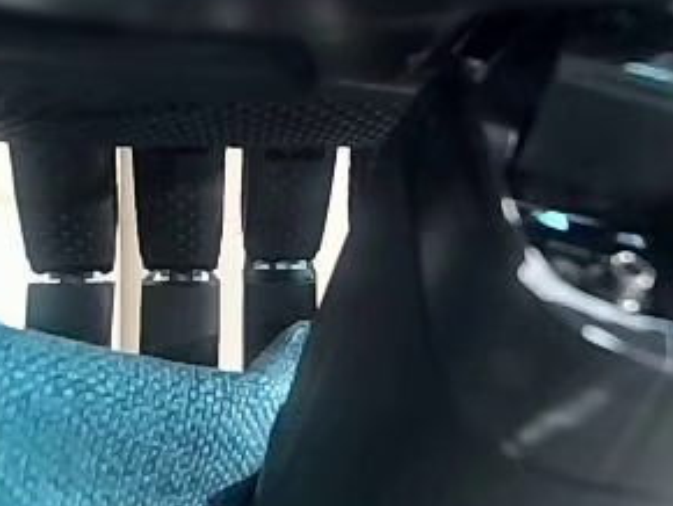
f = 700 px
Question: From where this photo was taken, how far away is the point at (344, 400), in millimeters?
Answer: 81 mm

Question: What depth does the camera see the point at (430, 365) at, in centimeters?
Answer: 7.0 cm

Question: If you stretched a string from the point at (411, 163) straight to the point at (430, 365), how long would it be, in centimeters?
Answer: 2.0 cm

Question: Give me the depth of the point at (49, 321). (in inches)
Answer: 5.1 in

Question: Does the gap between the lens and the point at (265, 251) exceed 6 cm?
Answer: Yes

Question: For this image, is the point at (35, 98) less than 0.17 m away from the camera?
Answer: Yes

